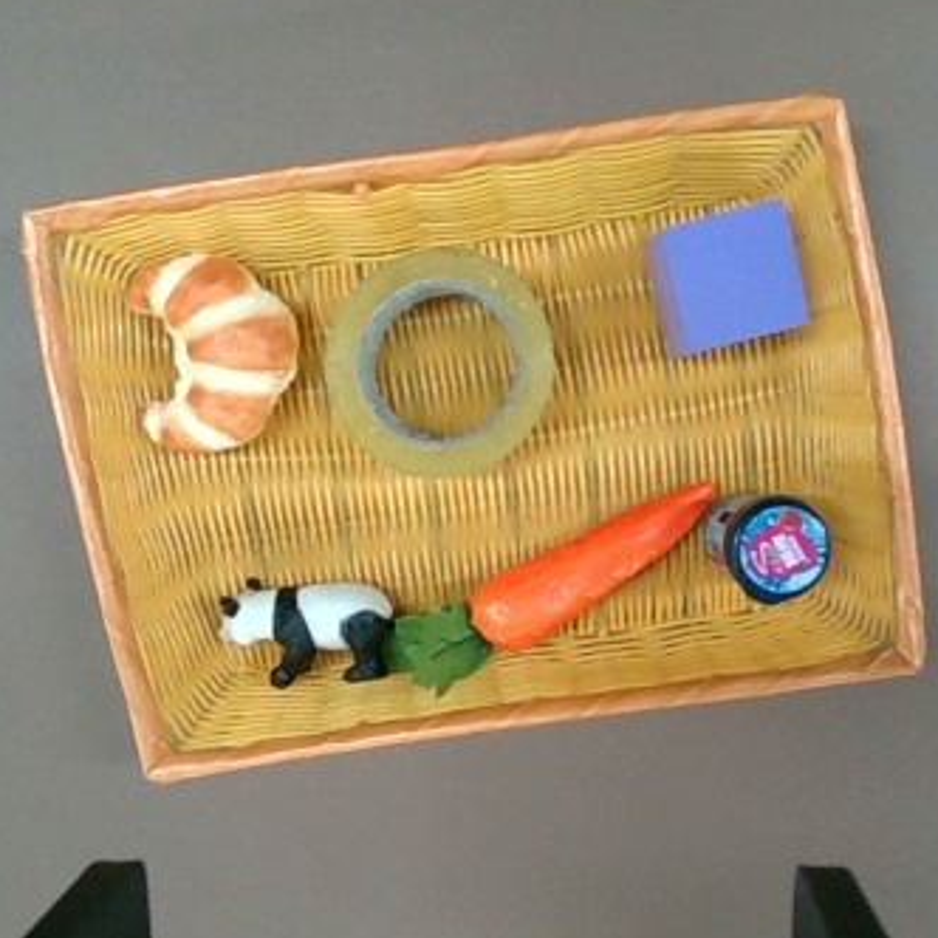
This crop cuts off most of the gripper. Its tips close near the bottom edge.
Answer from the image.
Operator: TCP to the tape, side/vertical/depth components in mm?
Robot: 47 mm to the left, 145 mm up and 379 mm forward, relative to the hand.
Operator: TCP to the croissant, side/vertical/depth components in mm?
Robot: 139 mm to the left, 118 mm up and 378 mm forward, relative to the hand.
